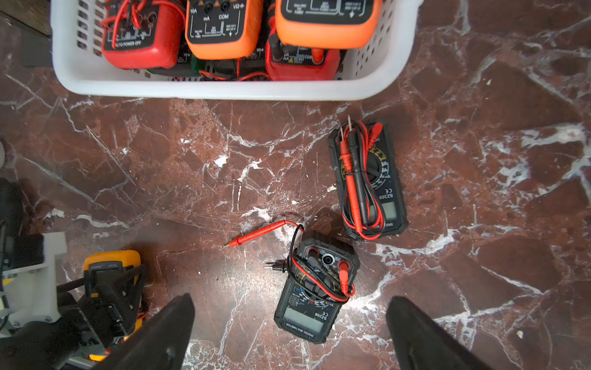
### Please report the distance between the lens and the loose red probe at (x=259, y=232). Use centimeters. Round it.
Approximately 27 cm.

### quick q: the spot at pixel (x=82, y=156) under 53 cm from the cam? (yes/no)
Yes.

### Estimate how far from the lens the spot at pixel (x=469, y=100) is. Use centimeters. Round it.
Approximately 23 cm.

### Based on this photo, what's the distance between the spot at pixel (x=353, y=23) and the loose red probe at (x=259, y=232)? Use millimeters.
Approximately 222 mm.

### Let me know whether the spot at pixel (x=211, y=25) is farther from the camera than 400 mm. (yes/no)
No.

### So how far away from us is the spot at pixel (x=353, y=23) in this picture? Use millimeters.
Approximately 144 mm.

